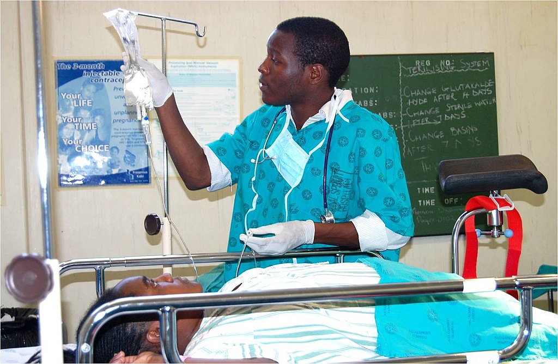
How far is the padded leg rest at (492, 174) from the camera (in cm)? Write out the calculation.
Endpoints: (438, 180), (546, 178)
True size ≈ 32.6 cm
Apparent size = √((546 − 438)² + (180 − 178)²) = 108 px
Focal length ≈ 580 px
Depth = focal length × true size / apparent size = 580 × 32.6 / 108 = 175.1 cm
